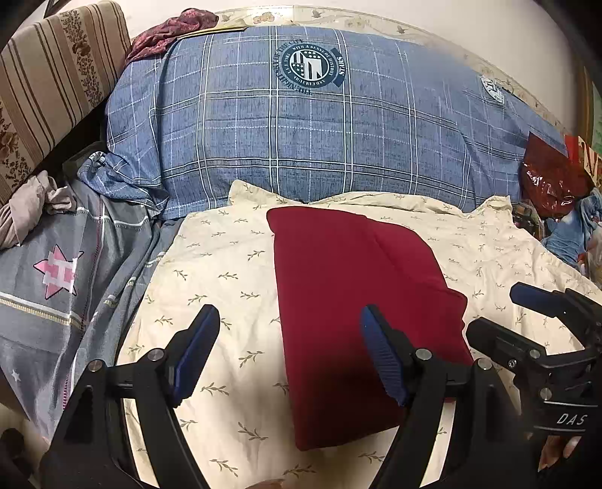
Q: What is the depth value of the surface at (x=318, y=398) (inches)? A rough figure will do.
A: 5 in
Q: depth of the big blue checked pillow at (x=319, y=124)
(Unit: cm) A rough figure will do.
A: 42 cm
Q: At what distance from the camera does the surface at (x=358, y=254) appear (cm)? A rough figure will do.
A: 22 cm
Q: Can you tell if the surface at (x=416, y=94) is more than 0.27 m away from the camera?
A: Yes
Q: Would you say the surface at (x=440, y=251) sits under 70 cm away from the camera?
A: Yes
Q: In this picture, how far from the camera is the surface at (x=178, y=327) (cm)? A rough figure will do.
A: 22 cm
